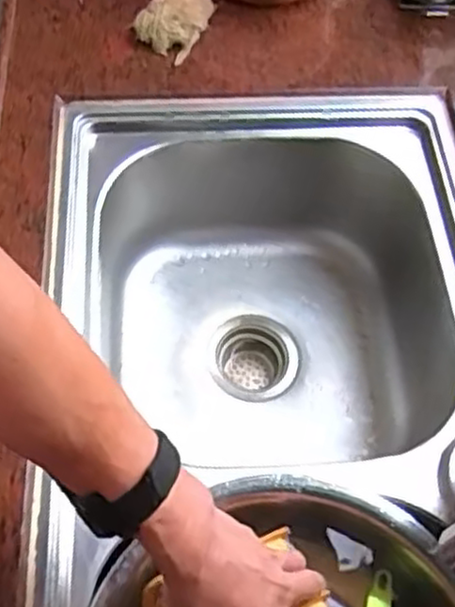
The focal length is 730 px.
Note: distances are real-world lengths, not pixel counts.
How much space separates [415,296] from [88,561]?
1.562 feet

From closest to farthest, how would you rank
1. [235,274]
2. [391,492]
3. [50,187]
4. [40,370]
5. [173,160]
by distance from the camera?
[40,370]
[391,492]
[50,187]
[173,160]
[235,274]

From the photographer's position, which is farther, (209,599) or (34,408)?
(209,599)

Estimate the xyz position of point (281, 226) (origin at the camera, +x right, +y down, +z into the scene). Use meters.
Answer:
(0.067, -0.097, 0.913)

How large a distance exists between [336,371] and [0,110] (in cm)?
48.0

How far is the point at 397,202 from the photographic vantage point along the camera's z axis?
82.0 cm

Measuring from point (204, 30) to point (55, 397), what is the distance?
570 mm

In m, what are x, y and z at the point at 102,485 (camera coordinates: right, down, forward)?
(-0.072, 0.104, 0.419)

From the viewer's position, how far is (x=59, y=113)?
0.765 meters

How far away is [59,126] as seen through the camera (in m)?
0.760

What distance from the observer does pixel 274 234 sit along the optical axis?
3.018ft

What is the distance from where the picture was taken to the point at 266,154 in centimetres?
83.7

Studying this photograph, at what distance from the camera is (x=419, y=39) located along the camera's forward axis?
0.860 m

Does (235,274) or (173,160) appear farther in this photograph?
(235,274)

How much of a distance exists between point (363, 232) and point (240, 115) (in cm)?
20.9

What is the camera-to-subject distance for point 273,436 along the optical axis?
83.8 cm

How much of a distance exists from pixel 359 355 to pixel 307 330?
0.220 feet

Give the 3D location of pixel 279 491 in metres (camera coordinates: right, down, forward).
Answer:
(0.043, 0.157, 0.620)

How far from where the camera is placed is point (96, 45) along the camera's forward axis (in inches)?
32.24

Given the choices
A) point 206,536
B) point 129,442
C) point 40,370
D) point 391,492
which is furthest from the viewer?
point 391,492

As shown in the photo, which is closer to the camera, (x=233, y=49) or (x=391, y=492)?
(x=391, y=492)

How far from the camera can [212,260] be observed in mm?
914

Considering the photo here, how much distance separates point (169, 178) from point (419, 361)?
353 millimetres
